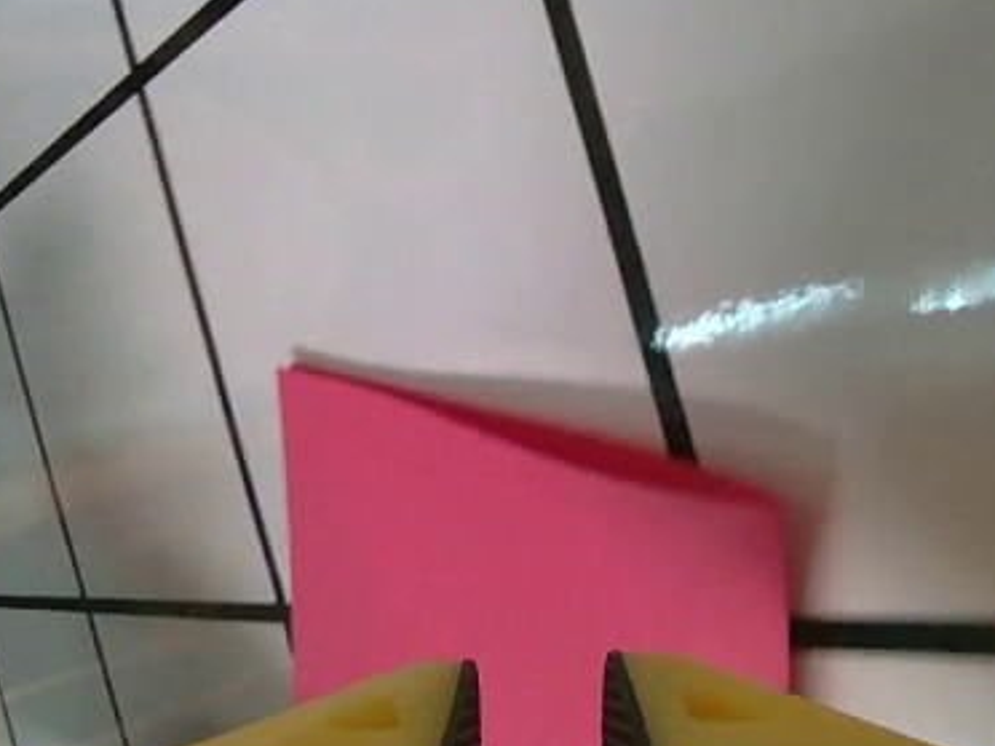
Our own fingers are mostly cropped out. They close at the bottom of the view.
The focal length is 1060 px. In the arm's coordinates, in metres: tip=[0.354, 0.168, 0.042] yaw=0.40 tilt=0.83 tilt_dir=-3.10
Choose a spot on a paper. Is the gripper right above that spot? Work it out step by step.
Paper: at (522, 554)
Where the gripper would land: (747, 594)
Offset right in the image ≈ -0.035 m
Offset up in the image ≈ -0.006 m (measured parallel to the ground, though from here the point appears above the landing spot)
Image right, in the arm's axes = (cos(yaw), sin(yaw)) = (cos(0.40), sin(0.40)) = (0.921, 0.389)
Image up, in the arm's axes = (-sin(yaw), cos(yaw)) = (-0.389, 0.921)
Move = offset right × image right + offset up × image up = -0.035 × (0.921, 0.389) + (-0.006) × (-0.389, 0.921) = (-0.030, -0.019) m
Goal = tip + move = (0.354, 0.168) + (-0.030, -0.019) = (0.324, 0.149) m
Distance to move = √((-0.030)² + (-0.019)²) = 0.036 m
Lined up (within 0.02 m)? 0.036 ≥ 0.02, so no
